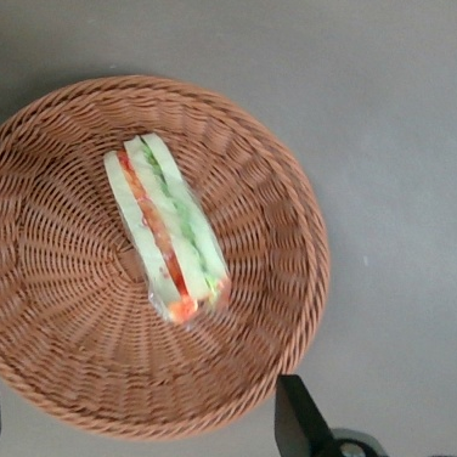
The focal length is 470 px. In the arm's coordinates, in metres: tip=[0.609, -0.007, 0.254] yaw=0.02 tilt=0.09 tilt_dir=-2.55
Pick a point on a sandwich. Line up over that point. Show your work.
Sandwich: pixel (170, 232)
Spot straight below the gripper: (171, 266)
Error right in the picture ≈ -0.001 m
Error up in the picture ≈ 0.018 m
Picture right, in the arm's axes = (cos(yaw), sin(yaw)) = (cos(0.02), sin(0.02)) = (1.000, 0.020)
Picture up, in the arm's axes = (-sin(yaw), cos(yaw)) = (-0.020, 1.000)
Move = error right × picture right + error up × picture up = -0.001 × (1.000, 0.020) + 0.018 × (-0.020, 1.000) = (-0.001, 0.018) m
Target = tip + move = (0.609, -0.007) + (-0.001, 0.018) = (0.608, 0.011) m
Length of the move = √((-0.001)² + 0.018²) = 0.018 m
Lined up before the move (within 0.02 m)? 0.018 < 0.02, so yes
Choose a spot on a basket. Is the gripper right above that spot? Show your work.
Basket: pixel (57, 311)
Spot straight below the gripper: (171, 266)
Error right in the picture ≈ -0.110 m
Error up in the picture ≈ -0.074 m
Picture right, in the arm's axes = (cos(yaw), sin(yaw)) = (cos(0.02), sin(0.02)) = (1.000, 0.020)
Picture up, in the arm's axes = (-sin(yaw), cos(yaw)) = (-0.020, 1.000)
Move = error right × picture right + error up × picture up = -0.110 × (1.000, 0.020) + (-0.074) × (-0.020, 1.000) = (-0.109, -0.076) m
Target = tip + move = (0.609, -0.007) + (-0.109, -0.076) = (0.500, -0.083) m
Length of the move = √((-0.109)² + (-0.076)²) = 0.133 m
Lined up (within 0.02 m)? 0.133 ≥ 0.02, so no
